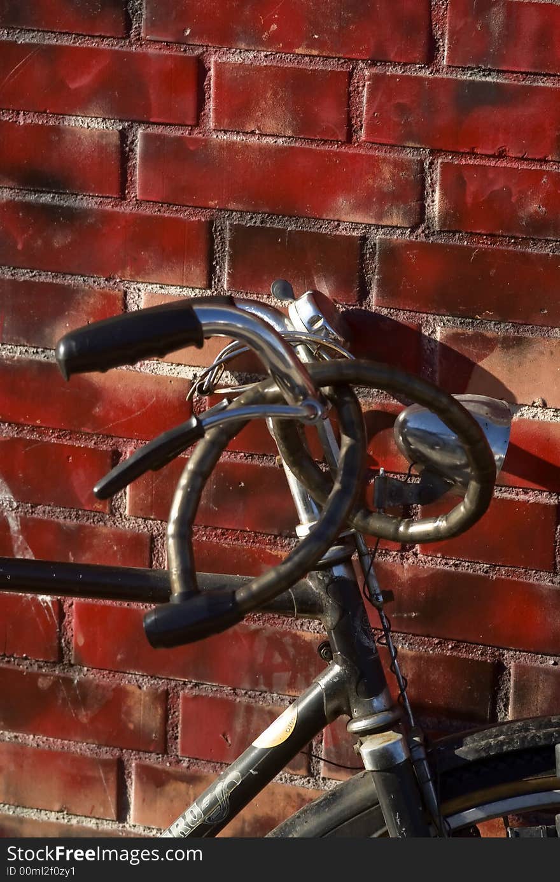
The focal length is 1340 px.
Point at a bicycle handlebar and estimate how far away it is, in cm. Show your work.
Location: (183, 334)
Edge pixels: (67, 334), (294, 355)
Size in pixels = √((294 - 67)² + (355 - 334)²) = 228 px
True size ≈ 15.2 cm
Distance from the camera = focal length · true size / size in pixels = 1340 · 15.2 / 228 = 89.3 cm
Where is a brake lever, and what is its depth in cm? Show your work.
Location: (191, 437)
Edge pixels: (93, 488), (312, 401)
Size in pixels = √((312 - 93)² + (488 - 401)²) = 236 px
True size ≈ 15.4 cm
Distance from the camera = focal length · true size / size in pixels = 1340 · 15.4 / 236 = 87.4 cm
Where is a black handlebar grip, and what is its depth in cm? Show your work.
Location: (129, 339)
Edge pixels: (56, 358), (198, 320)
Size in pixels = √((198 - 56)² + (358 - 320)²) = 147 px
True size ≈ 9.7 cm
Distance from the camera = focal length · true size / size in pixels = 1340 · 9.7 / 147 = 88.4 cm
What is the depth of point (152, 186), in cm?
133.4
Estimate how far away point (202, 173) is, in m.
1.32
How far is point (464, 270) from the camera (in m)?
1.29
